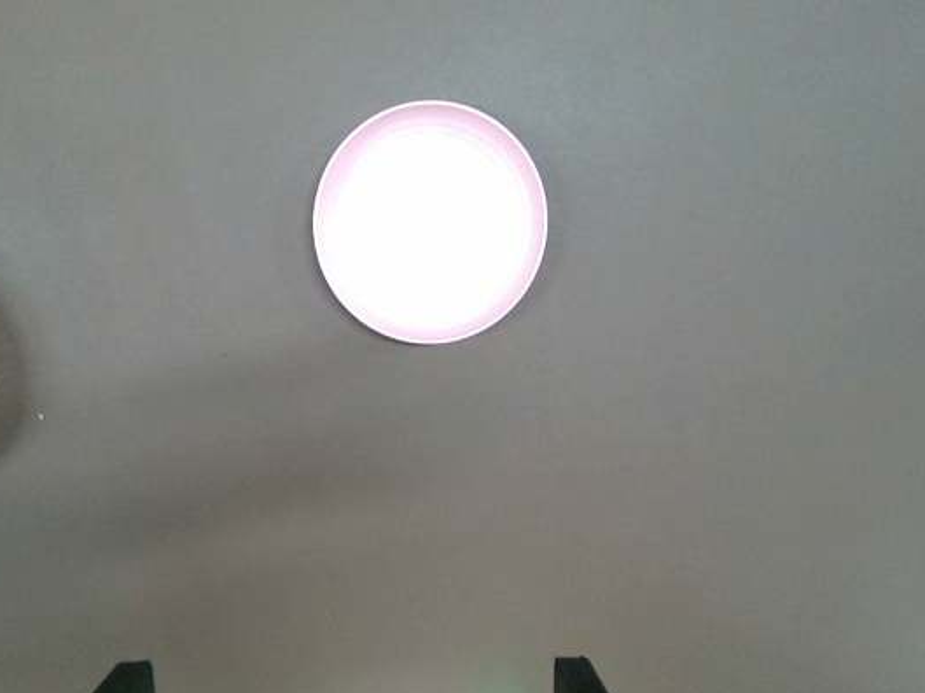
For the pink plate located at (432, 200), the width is eight inches.
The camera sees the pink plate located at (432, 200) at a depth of twenty-three inches.
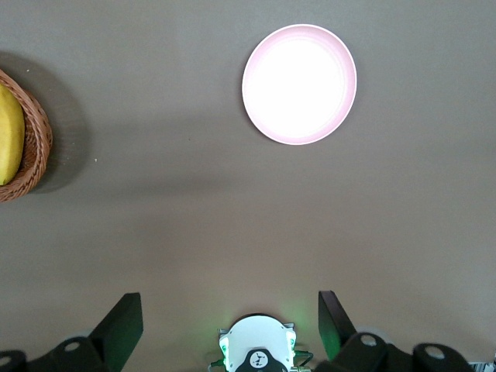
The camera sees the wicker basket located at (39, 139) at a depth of nineteen inches.
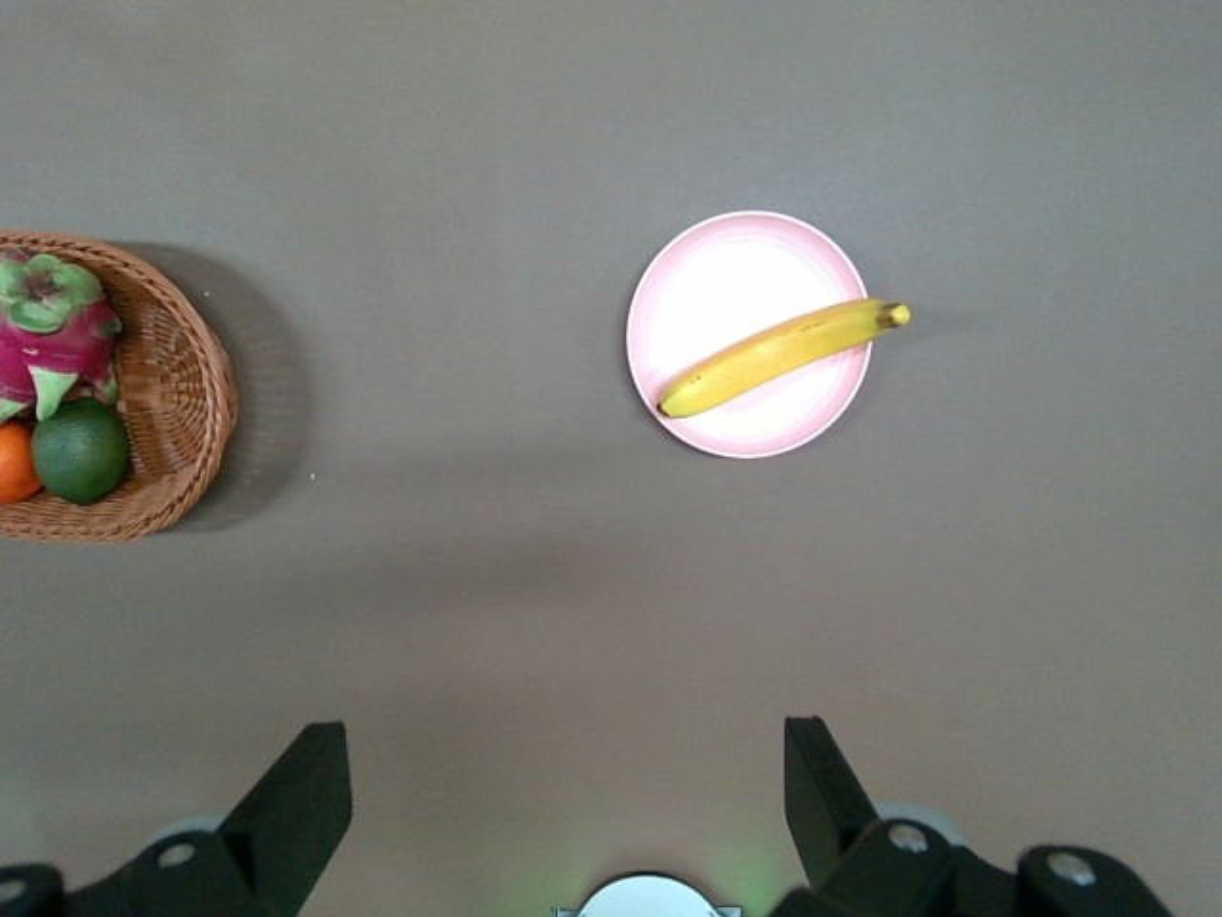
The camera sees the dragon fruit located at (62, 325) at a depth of twenty-one inches.
